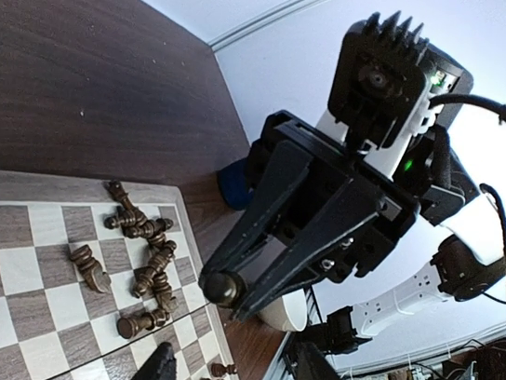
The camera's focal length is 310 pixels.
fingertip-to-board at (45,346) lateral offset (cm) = left 12.4
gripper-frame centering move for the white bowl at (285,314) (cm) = right 7.1, down 25.5
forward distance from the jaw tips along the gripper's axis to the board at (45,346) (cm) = 4.3
